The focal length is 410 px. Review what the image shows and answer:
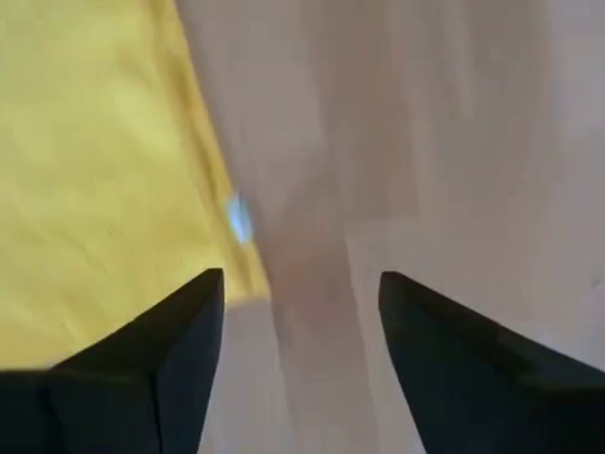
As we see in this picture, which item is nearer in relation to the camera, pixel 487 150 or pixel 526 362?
pixel 526 362

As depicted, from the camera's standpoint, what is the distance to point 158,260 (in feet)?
0.726

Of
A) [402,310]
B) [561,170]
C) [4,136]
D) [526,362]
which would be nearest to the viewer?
[526,362]

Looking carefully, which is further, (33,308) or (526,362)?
(33,308)

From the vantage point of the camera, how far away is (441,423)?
7.9 cm

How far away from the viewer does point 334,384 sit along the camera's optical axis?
0.773 feet

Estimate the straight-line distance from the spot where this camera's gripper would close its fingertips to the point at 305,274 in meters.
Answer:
0.123

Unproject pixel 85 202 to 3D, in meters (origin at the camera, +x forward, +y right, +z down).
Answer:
(0.216, -0.121, -0.014)

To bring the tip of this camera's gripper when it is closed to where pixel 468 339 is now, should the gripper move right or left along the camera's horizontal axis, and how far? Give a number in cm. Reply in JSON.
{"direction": "right", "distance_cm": 2.8}

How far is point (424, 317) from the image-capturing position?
8.3 cm

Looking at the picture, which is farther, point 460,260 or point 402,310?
point 460,260

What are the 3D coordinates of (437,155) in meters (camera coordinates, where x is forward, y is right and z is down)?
(0.240, 0.076, -0.040)

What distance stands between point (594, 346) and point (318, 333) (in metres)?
0.162

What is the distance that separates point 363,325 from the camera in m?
0.237

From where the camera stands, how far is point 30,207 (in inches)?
8.35

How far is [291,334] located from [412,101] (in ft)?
0.487

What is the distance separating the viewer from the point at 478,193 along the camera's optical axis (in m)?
0.243

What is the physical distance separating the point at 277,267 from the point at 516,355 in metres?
0.169

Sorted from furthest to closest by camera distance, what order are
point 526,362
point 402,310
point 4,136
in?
point 4,136 → point 402,310 → point 526,362

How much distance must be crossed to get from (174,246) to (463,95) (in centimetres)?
18.4

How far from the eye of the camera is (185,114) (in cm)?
22.2

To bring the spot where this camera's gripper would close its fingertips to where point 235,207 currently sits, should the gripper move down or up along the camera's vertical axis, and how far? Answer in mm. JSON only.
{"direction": "up", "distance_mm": 29}

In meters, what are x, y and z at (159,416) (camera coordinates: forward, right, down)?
(0.060, -0.022, 0.029)

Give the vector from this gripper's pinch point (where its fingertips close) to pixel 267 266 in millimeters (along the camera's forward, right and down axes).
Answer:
(120, -20, 4)

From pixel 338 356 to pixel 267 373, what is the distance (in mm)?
41

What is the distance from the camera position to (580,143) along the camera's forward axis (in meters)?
0.249

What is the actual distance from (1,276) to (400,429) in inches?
9.52
